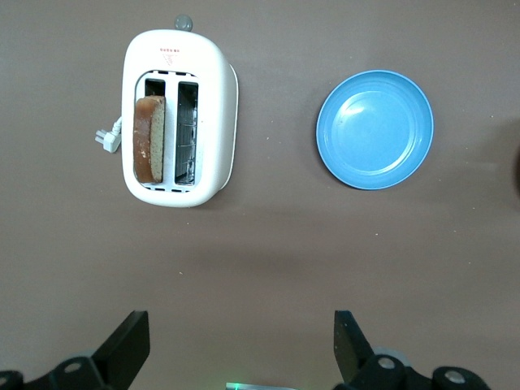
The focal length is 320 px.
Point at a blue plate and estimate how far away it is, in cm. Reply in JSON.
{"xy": [375, 127], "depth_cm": 54.3}
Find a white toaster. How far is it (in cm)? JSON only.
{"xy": [210, 121], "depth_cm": 39.5}
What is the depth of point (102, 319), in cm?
62.8
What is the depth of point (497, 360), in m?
0.638
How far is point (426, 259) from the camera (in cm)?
59.7
